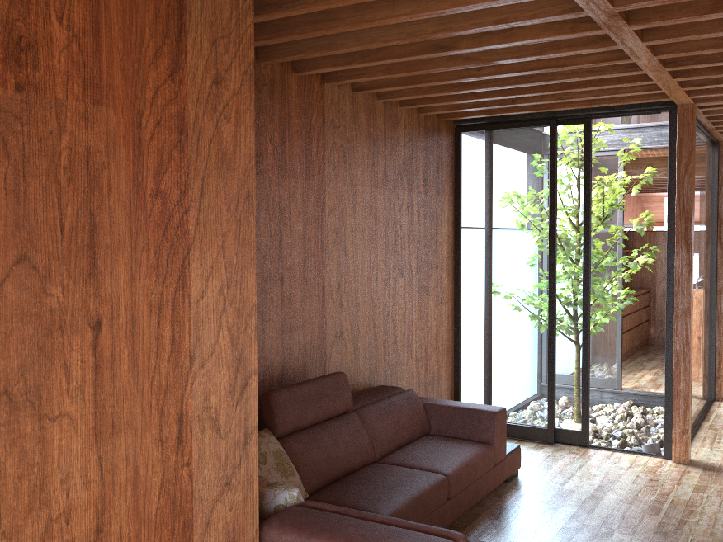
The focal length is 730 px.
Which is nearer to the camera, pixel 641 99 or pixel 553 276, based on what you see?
pixel 641 99

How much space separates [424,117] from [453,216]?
814 millimetres

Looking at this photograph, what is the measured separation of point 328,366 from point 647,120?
4.26 metres

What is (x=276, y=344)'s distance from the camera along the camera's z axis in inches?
144

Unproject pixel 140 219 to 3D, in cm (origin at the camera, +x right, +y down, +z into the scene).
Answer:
(-55, -13, 185)

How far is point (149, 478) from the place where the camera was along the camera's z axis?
6.22ft

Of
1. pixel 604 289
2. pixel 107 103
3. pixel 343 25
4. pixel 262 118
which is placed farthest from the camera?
pixel 604 289

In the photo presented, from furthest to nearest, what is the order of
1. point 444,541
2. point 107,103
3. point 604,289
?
point 604,289 > point 444,541 > point 107,103

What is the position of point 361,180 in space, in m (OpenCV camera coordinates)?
(0.00, -0.54, 4.31)

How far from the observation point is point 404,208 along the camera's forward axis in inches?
188

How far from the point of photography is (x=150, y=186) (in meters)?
1.88

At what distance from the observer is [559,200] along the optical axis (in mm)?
5056

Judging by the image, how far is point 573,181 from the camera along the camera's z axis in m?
5.00

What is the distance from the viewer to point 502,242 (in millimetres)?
5246

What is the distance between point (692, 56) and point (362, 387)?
8.28 feet

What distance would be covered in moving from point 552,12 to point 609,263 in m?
3.19

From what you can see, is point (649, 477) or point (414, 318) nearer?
point (649, 477)

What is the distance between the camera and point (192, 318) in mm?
2011

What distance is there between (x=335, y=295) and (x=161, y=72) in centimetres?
233

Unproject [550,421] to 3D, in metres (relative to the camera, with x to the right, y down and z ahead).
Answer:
(1.33, 1.06, 5.09)

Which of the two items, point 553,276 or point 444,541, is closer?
point 444,541

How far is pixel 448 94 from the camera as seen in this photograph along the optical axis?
14.0ft

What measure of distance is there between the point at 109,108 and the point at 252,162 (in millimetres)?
524
